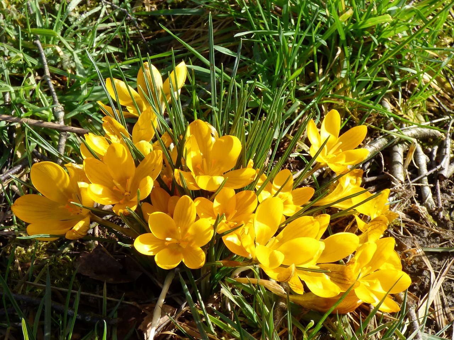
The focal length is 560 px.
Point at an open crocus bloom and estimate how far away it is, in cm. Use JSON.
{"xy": [315, 258], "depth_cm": 35.7}
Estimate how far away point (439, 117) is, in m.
0.608
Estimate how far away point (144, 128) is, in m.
0.391
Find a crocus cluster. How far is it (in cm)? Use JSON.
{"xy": [221, 201], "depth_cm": 36.8}
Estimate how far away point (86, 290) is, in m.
0.447
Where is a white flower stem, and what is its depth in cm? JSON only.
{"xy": [160, 303], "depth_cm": 38.2}
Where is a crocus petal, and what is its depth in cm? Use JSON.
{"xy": [38, 209], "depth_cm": 38.0}
